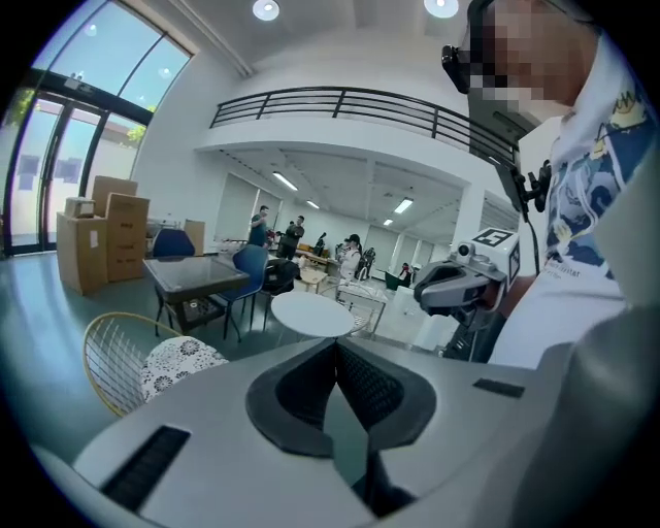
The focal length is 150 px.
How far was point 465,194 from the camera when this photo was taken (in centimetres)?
139.0

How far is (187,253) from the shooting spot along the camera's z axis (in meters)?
1.24

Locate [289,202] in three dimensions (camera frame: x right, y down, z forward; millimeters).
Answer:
(-1185, -1760, 4171)

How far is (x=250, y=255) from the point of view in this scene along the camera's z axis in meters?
1.49

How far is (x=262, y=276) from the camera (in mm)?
1403

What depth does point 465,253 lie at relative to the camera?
0.22m

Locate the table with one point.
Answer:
(311, 314)

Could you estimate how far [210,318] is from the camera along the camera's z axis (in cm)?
97.8

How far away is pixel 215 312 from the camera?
3.326 feet

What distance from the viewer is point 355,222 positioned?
4016 mm

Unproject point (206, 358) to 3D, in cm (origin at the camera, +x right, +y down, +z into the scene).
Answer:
(-53.1, 40.2, 49.9)
